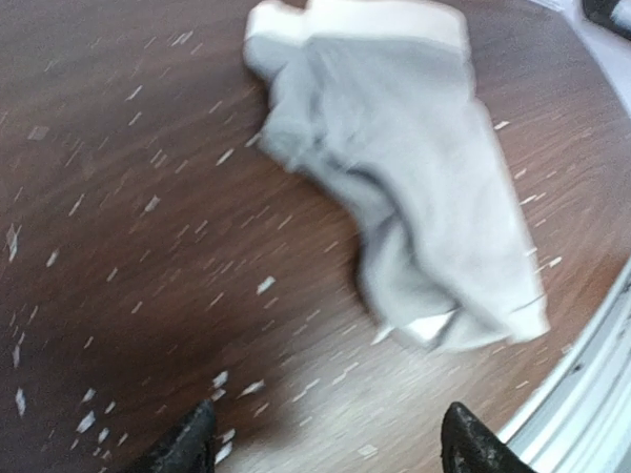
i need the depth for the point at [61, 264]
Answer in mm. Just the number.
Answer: 143
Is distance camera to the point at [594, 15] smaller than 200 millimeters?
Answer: yes
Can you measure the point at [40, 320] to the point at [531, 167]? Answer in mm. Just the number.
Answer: 344
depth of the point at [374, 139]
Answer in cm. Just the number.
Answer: 19
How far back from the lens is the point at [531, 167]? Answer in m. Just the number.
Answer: 0.25
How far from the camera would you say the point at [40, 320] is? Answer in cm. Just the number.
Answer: 13
